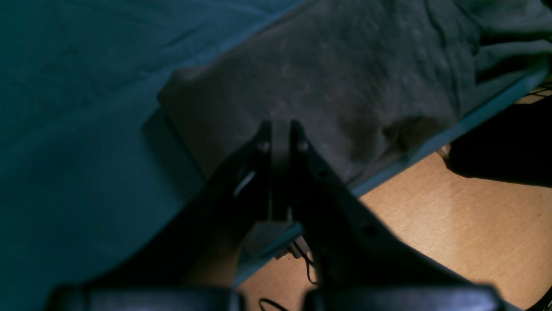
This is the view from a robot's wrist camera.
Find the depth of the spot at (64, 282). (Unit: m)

Somewhere near 0.176 meters.

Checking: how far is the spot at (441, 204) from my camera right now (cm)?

Roughly 106.0 centimeters from the viewpoint.

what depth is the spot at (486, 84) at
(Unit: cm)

Close to 20.2 centimeters.

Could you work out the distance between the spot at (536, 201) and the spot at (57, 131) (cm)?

About 171.2 centimeters.

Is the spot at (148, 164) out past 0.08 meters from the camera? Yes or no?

yes

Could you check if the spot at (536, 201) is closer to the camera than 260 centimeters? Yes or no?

yes

